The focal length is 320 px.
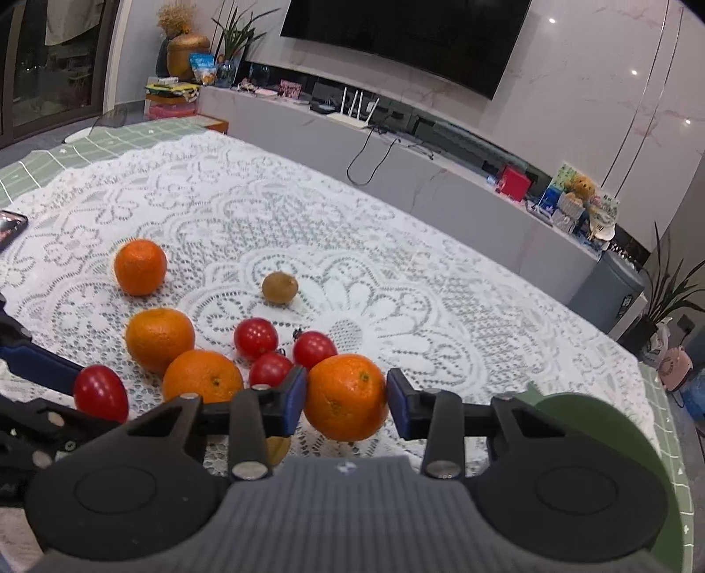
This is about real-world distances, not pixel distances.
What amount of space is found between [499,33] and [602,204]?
969mm

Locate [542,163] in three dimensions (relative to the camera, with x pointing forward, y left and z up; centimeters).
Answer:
(134.8, -97.8, 66.6)

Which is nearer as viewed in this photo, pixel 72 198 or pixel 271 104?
pixel 72 198

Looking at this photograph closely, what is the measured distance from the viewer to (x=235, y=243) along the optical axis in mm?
312

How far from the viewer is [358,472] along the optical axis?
0.05 meters

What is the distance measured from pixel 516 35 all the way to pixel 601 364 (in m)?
1.50

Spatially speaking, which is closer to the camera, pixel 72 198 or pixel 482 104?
pixel 72 198

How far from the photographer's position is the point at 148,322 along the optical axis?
0.17 m

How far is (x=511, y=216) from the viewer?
1321 mm

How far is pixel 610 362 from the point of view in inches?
14.36

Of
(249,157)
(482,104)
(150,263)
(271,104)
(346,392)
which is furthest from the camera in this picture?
(271,104)

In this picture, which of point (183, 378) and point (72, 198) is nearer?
point (183, 378)

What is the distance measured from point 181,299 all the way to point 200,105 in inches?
80.51

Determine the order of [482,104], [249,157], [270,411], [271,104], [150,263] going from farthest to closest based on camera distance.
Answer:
[271,104]
[482,104]
[249,157]
[150,263]
[270,411]

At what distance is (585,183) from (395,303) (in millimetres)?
1555

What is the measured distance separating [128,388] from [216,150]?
0.45 meters

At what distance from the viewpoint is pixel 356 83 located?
152.6 cm

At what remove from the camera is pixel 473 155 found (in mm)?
1529

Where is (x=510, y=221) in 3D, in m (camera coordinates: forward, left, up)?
(1.331, -0.735, 0.336)

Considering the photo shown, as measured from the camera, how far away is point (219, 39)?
5.171 ft

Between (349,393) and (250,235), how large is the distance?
238mm

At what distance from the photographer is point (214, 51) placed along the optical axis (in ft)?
5.38

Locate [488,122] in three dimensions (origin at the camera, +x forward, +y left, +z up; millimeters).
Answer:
(1367, -702, 862)
